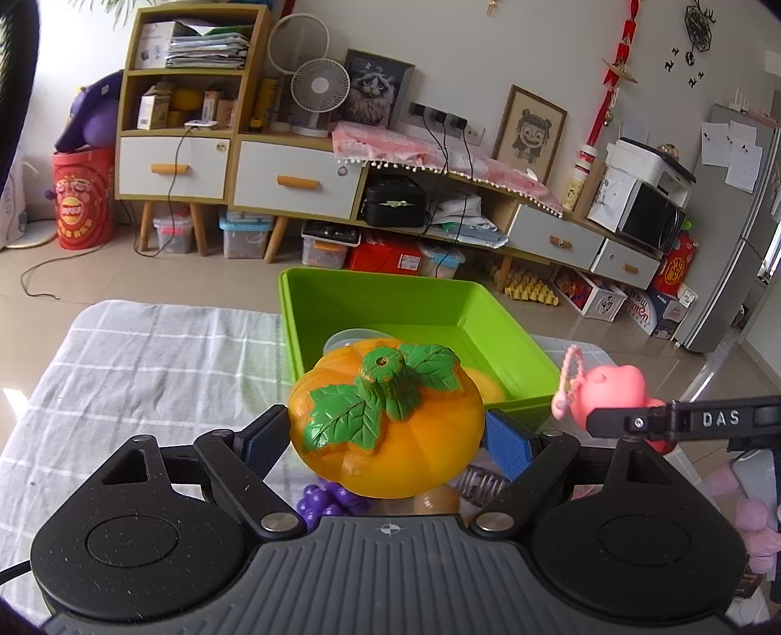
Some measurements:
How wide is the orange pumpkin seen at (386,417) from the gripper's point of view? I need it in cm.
7.4 cm.
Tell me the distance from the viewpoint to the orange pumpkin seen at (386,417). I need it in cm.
12.6 cm.
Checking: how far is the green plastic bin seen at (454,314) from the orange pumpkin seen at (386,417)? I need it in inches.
14.1 in.
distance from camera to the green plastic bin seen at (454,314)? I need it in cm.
47.1 cm.
